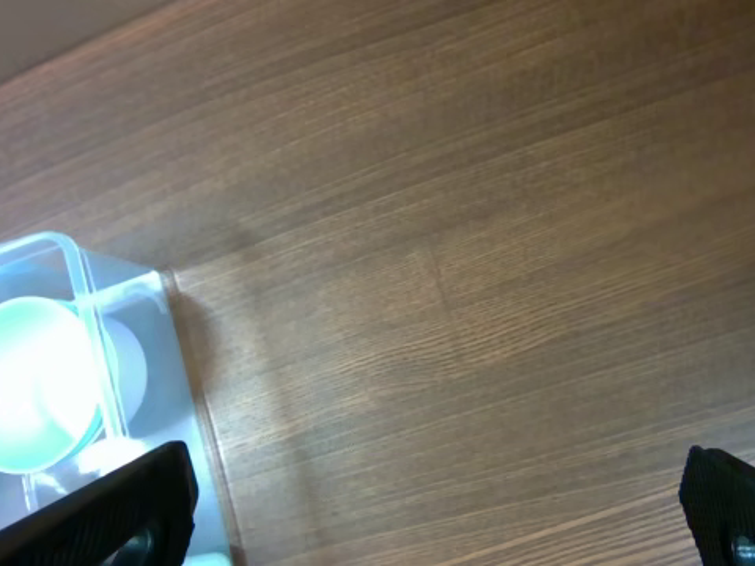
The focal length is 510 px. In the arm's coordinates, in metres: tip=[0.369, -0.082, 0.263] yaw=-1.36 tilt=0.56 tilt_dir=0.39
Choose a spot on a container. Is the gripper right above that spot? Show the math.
Container: pixel (35, 269)
Where the gripper would land: (495, 376)
Error right in the picture ≈ -0.312 m
Error up in the picture ≈ 0.071 m
Picture right, in the arm's axes = (cos(yaw), sin(yaw)) = (cos(-1.36), sin(-1.36)) = (0.209, -0.978)
Picture up, in the arm's axes = (-sin(yaw), cos(yaw)) = (0.978, 0.209)
Move = error right × picture right + error up × picture up = -0.312 × (0.209, -0.978) + 0.071 × (0.978, 0.209) = (0.004, 0.320) m
New position = tip + move = (0.369, -0.082) + (0.004, 0.320) = (0.373, 0.238) m
Length of the move = √(0.004² + 0.320²) = 0.320 m
Lined up (within 0.02 m)? 0.320 ≥ 0.02, so no
